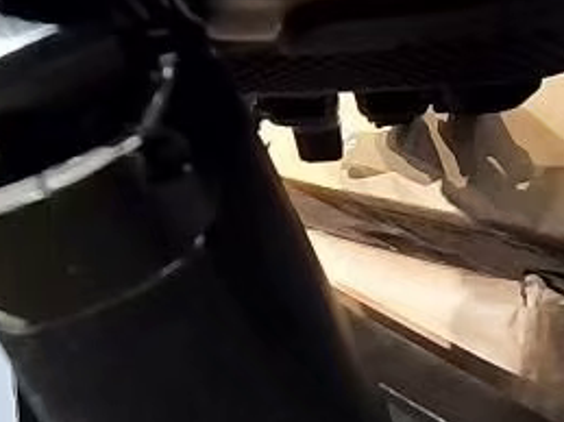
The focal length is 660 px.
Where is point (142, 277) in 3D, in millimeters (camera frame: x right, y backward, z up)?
(-13, -60, -6)

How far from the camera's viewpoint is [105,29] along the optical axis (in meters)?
0.057

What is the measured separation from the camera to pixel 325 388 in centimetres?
6.9

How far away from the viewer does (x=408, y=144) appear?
15.3 cm

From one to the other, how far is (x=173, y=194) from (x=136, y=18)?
1.5 cm

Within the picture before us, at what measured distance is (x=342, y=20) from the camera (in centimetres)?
6.4

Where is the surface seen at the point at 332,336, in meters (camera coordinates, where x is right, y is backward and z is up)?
(0.005, -0.071, -0.014)

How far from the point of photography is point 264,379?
0.065 meters

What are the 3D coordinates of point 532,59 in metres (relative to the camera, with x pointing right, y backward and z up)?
(0.029, -0.077, 0.018)

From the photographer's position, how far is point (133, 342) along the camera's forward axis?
0.062 meters

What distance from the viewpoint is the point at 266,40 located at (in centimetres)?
6.8

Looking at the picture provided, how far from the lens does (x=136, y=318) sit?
0.061 m

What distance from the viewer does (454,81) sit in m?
0.084
